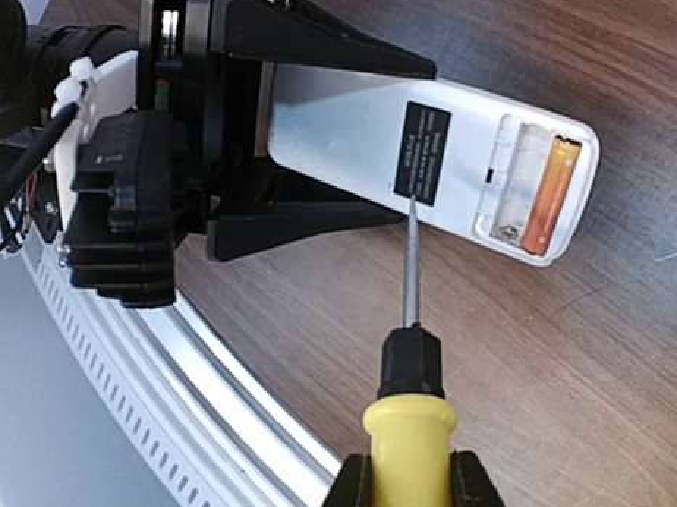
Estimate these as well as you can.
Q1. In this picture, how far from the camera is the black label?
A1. The camera sees the black label at a depth of 6.8 in.

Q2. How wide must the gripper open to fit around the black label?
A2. The width across the black label works out to 0.6 in.

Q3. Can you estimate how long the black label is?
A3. The length of the black label is about 1.3 in.

